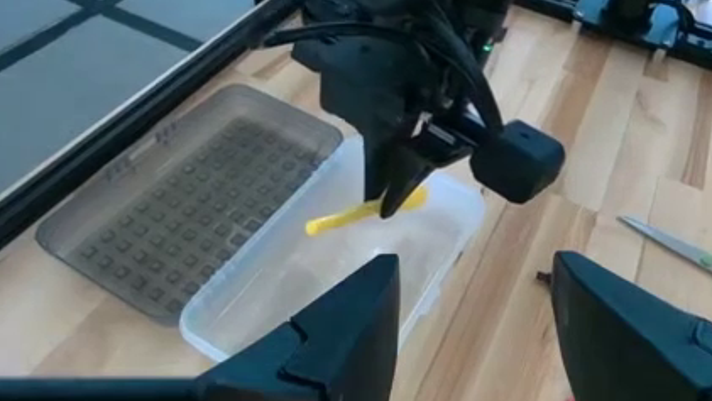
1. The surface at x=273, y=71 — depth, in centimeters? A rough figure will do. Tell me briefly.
Depth: 59 centimeters.
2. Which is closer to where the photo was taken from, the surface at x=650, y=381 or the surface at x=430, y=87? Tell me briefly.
Looks like the surface at x=650, y=381.
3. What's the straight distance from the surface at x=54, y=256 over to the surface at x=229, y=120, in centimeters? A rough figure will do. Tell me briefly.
Estimated: 18 centimeters.
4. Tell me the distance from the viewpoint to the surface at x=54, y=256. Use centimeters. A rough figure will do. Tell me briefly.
Maybe 44 centimeters.
